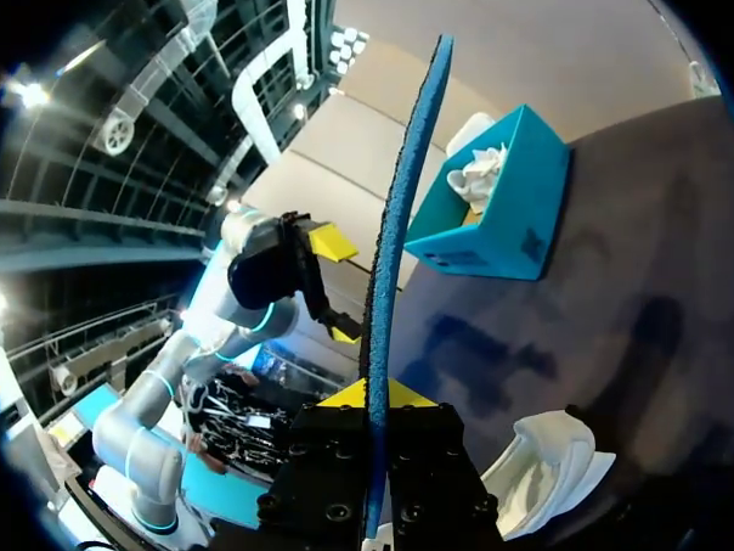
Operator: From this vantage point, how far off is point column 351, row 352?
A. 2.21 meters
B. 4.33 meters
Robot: A
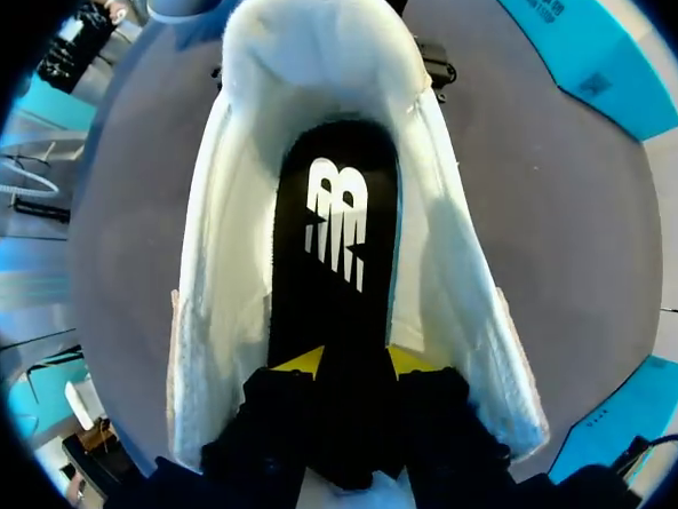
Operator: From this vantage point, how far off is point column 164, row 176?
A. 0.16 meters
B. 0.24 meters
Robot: A
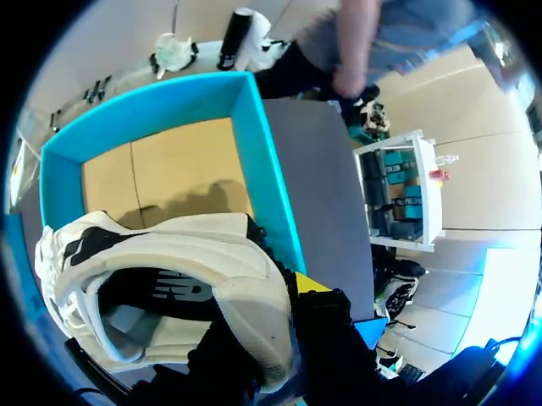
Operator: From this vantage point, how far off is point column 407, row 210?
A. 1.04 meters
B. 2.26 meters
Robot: A
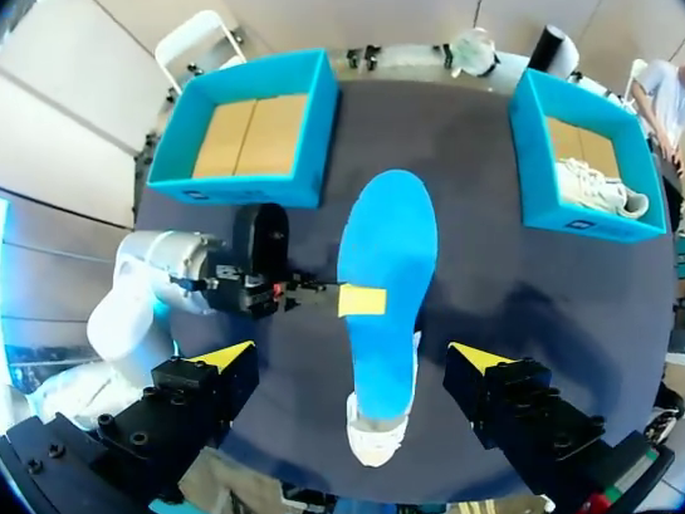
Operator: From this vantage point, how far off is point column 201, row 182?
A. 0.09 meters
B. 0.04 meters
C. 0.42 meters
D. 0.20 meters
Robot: C
